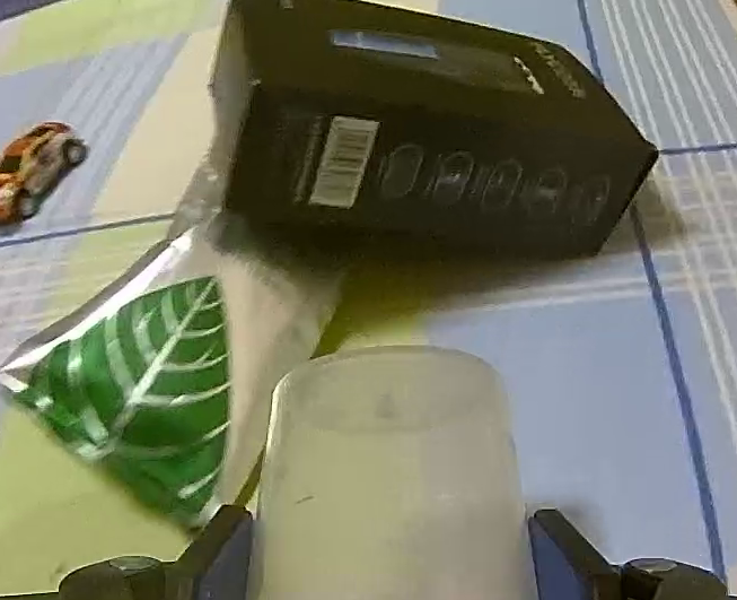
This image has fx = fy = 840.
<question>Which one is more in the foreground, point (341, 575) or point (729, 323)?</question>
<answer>point (341, 575)</answer>
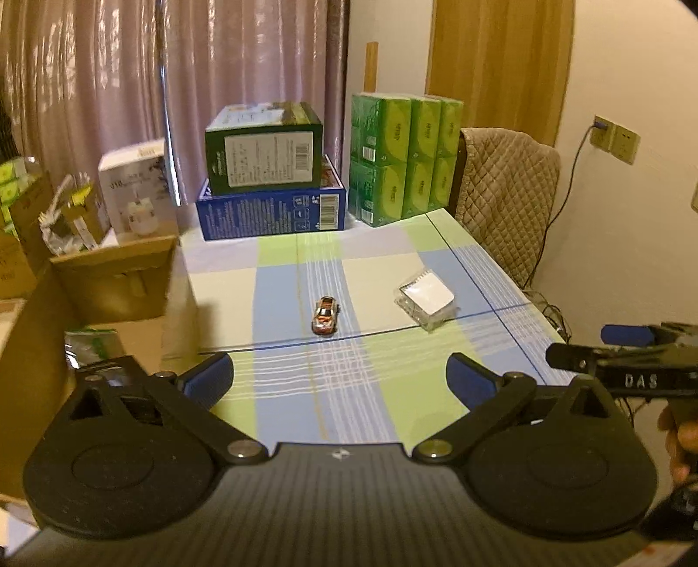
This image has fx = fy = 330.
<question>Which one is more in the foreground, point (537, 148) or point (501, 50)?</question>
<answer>point (501, 50)</answer>
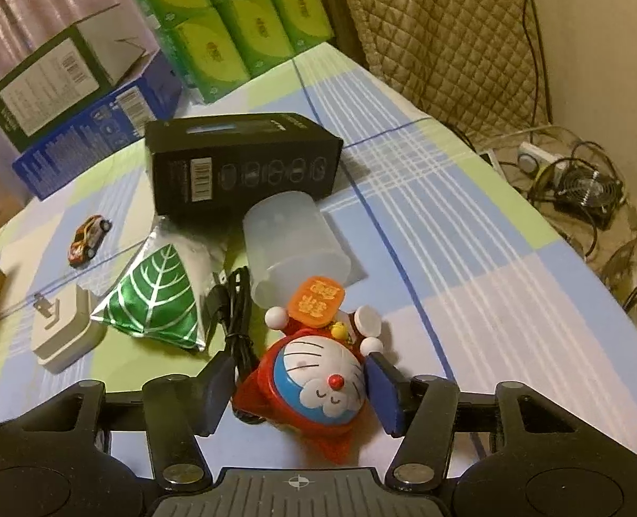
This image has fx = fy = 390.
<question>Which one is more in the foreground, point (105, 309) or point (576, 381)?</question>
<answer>point (576, 381)</answer>
